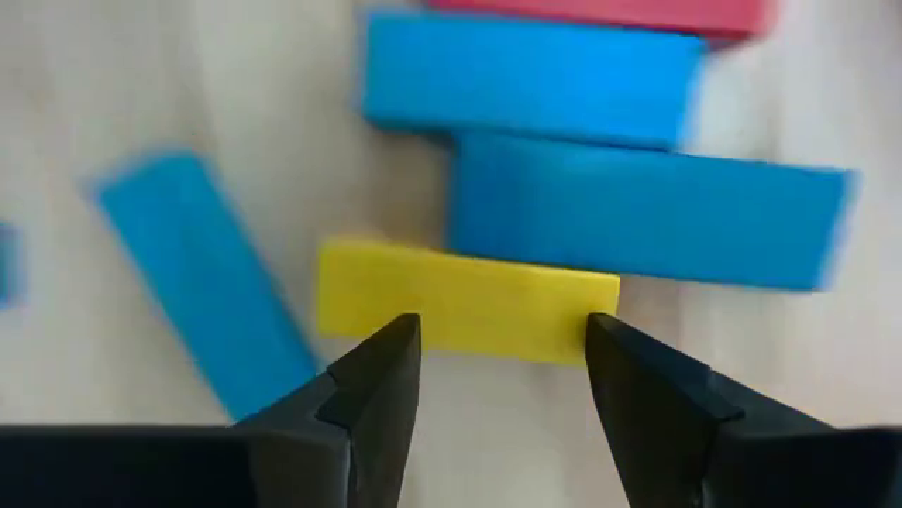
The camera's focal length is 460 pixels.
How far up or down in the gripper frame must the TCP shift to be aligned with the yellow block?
Up by 7 mm

